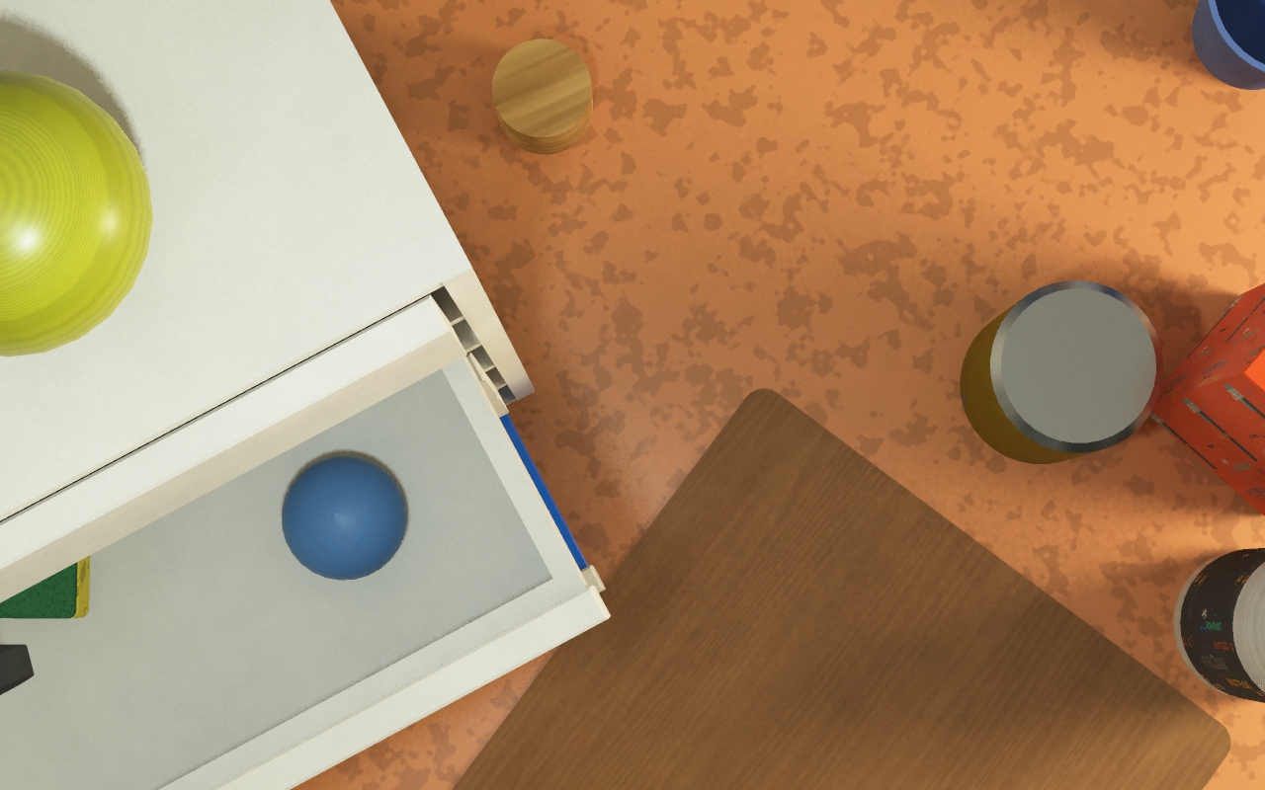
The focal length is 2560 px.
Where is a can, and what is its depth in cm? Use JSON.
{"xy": [1062, 373], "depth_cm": 108.7}
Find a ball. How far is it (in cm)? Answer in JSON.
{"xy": [344, 517], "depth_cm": 86.0}
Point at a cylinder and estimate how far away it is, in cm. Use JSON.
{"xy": [543, 96], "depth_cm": 116.0}
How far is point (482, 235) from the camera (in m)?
1.202
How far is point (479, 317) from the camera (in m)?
0.840
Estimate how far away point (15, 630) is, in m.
0.900
